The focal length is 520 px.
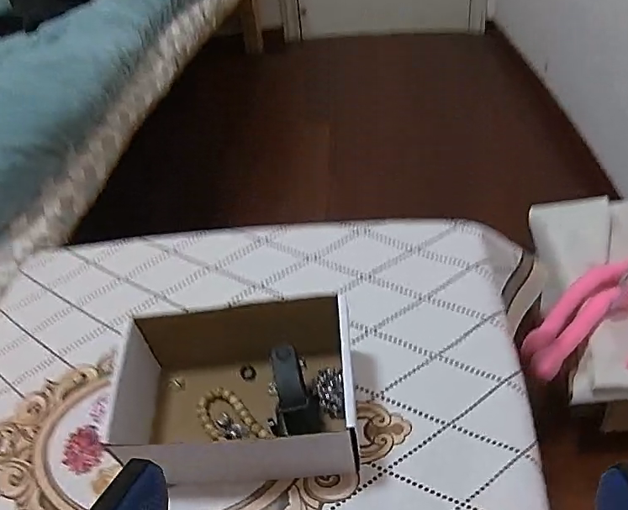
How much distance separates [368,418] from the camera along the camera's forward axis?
379 millimetres

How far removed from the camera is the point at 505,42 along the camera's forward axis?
192.8 cm

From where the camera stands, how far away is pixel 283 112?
170.0 centimetres

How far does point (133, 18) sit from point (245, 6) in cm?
117.2

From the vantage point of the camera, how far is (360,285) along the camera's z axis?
0.484 metres

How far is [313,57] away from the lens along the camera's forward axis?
6.724 ft

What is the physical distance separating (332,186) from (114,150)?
2.116 feet

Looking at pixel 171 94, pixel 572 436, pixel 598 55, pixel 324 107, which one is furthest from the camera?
pixel 171 94

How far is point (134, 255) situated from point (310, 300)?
0.867 ft

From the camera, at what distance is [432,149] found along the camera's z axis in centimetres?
144.1

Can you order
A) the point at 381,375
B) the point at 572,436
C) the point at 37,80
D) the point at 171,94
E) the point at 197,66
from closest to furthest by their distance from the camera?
the point at 381,375
the point at 37,80
the point at 572,436
the point at 171,94
the point at 197,66

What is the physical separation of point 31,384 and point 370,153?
1173mm

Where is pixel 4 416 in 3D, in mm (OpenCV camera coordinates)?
(-304, 142, 418)

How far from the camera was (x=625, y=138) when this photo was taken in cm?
102.5

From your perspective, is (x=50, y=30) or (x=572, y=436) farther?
(x=50, y=30)

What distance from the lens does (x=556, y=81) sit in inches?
57.25

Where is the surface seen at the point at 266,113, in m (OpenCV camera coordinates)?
(-0.166, -0.481, 1.709)

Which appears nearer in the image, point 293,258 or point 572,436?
point 293,258

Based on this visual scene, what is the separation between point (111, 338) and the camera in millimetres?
474

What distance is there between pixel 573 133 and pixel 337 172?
2.292ft

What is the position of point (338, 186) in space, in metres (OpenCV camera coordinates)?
(0.062, -0.181, 1.351)

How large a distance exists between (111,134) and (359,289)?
59.3cm

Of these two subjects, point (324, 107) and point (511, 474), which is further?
point (324, 107)
